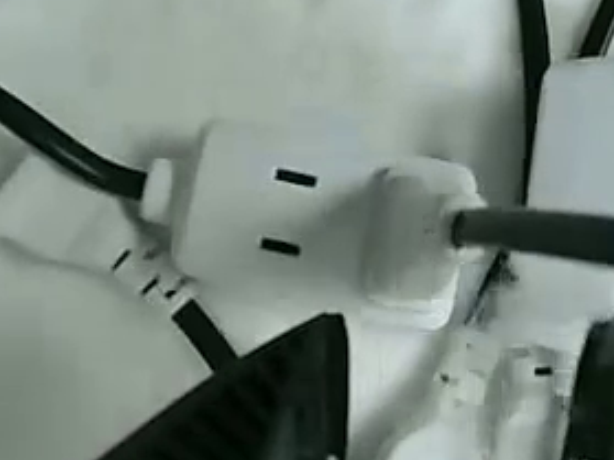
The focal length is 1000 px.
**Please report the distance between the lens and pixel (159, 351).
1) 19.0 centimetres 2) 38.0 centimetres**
1

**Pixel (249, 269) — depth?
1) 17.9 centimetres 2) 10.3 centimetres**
1

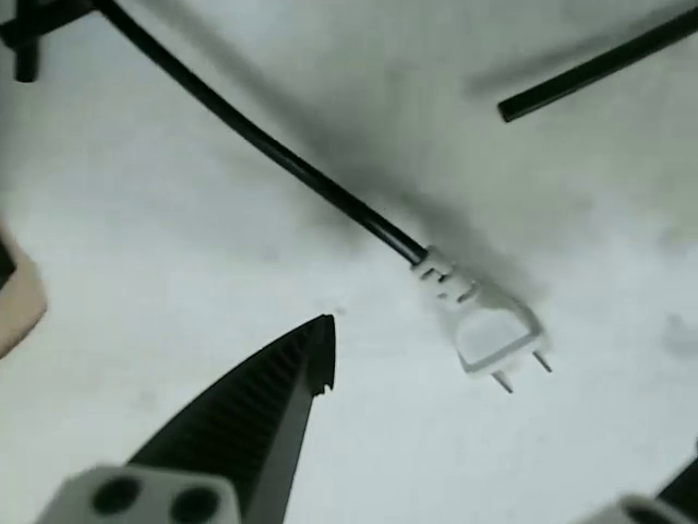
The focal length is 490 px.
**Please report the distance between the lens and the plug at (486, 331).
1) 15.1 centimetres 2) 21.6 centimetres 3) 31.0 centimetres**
1

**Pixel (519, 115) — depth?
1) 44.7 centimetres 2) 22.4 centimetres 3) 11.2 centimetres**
3

